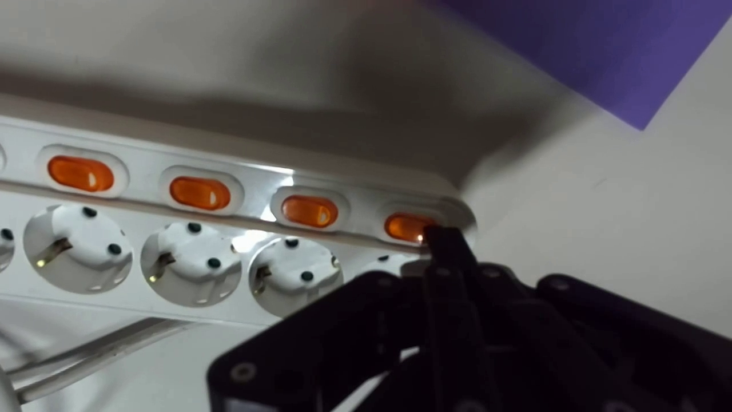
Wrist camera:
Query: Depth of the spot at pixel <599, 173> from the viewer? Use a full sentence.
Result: From where the picture was taken, the spot at pixel <599, 173> is about 0.212 meters away.
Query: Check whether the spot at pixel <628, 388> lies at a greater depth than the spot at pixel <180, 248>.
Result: No
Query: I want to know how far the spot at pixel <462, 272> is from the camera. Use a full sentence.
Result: From the lens, the spot at pixel <462, 272> is about 0.132 meters away.
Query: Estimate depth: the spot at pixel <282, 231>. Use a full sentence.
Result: Looking through the camera, the spot at pixel <282, 231> is about 0.170 meters away.
